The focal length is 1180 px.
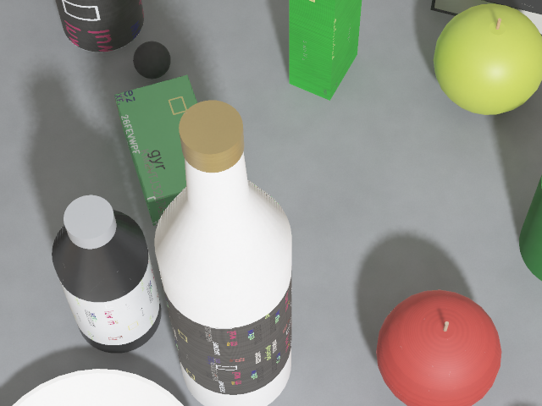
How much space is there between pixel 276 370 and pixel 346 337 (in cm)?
8.3

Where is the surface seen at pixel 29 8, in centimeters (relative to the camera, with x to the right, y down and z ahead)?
(-19.8, -15.9, 96.5)

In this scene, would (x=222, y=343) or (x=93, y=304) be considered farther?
(x=93, y=304)

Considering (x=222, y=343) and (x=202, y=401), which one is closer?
(x=222, y=343)

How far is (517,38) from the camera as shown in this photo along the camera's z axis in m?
0.851

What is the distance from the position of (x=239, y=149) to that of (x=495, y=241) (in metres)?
0.355

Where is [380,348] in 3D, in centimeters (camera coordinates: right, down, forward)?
(7.1, 9.4, 76.4)

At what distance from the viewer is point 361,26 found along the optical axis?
3.120 feet

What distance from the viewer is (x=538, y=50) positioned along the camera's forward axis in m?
0.859

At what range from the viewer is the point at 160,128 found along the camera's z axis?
863 mm

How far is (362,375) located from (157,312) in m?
0.147

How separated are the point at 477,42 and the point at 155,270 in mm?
285

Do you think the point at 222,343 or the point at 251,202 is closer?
the point at 251,202

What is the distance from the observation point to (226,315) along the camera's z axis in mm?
647

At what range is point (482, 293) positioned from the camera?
835 mm

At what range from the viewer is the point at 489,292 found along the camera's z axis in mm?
836

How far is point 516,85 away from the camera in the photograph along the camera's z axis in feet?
2.802
